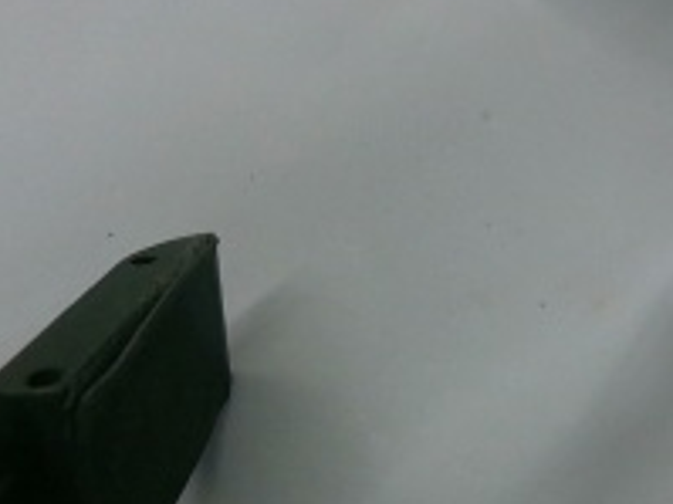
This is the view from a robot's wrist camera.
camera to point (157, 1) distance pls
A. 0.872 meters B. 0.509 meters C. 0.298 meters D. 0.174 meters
D.

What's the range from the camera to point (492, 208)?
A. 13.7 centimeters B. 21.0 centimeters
A.

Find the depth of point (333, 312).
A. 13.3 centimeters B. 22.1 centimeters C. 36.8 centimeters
A.

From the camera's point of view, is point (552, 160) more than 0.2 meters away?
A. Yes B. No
B.

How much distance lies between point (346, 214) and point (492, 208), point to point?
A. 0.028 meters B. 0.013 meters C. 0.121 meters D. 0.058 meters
A.

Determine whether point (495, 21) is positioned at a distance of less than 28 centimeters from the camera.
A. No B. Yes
B.

